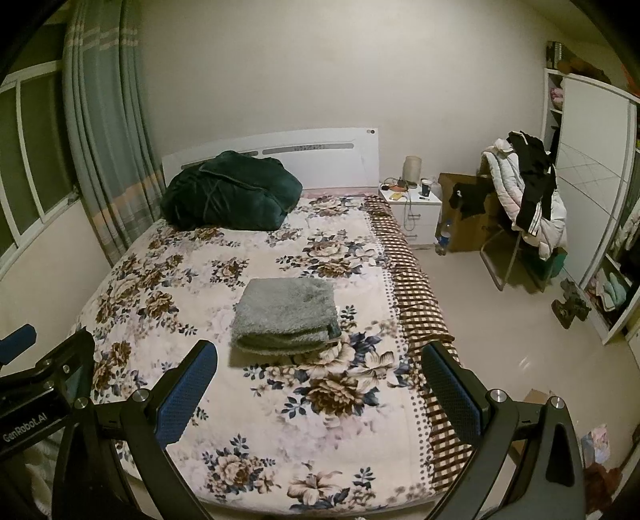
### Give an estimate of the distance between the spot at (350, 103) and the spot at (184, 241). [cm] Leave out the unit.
145.8

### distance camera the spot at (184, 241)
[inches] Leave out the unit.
50.2

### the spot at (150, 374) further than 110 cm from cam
no

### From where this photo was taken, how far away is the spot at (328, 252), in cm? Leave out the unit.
113.3

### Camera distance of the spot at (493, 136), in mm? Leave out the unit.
1493

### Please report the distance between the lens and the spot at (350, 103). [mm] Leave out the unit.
1465

